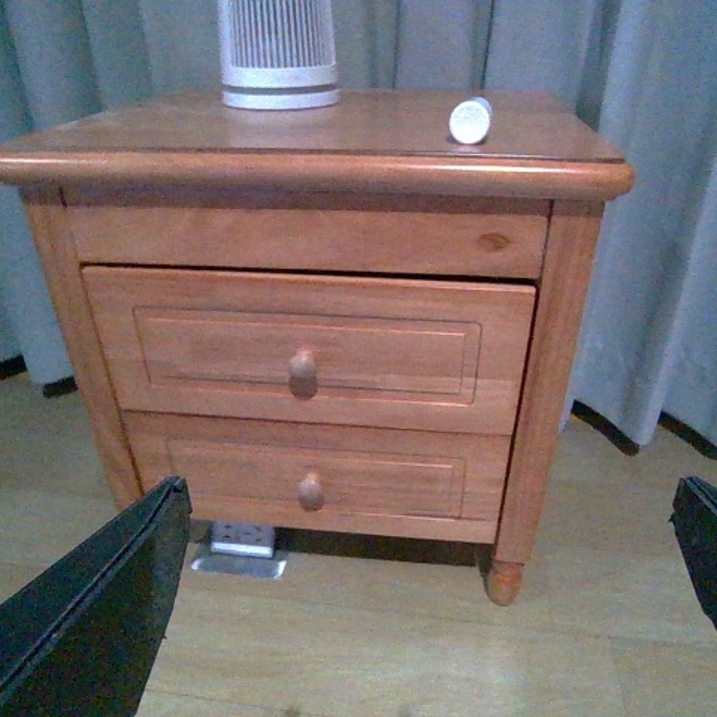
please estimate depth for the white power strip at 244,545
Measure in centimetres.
72.1 centimetres
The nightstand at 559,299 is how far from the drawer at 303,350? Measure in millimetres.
214 millimetres
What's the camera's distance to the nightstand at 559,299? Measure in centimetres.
46.7 centimetres
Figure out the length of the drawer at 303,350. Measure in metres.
0.370 metres
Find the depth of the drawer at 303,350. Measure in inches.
20.1 inches
